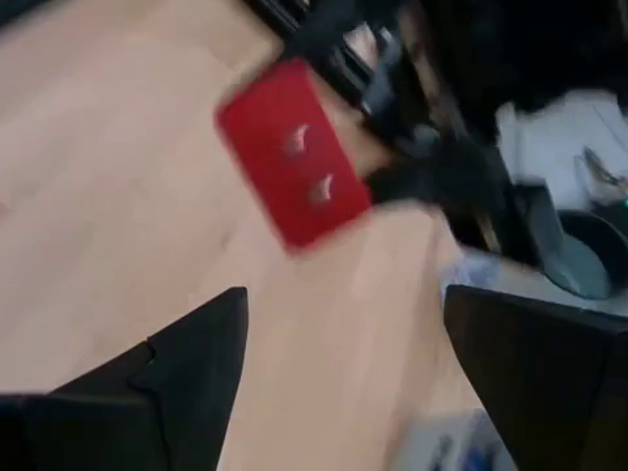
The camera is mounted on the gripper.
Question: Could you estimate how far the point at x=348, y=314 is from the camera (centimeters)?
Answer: Roughly 44.3 centimeters from the viewpoint.

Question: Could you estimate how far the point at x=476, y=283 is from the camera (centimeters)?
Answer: 54.4 centimeters.

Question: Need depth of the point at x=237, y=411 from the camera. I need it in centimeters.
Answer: It's about 33.6 centimeters away.

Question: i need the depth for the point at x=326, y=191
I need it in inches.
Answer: Estimated at 4.7 inches.

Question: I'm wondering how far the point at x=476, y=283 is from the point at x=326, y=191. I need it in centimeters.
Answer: It's about 47.8 centimeters.

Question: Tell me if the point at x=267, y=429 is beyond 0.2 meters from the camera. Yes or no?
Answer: yes

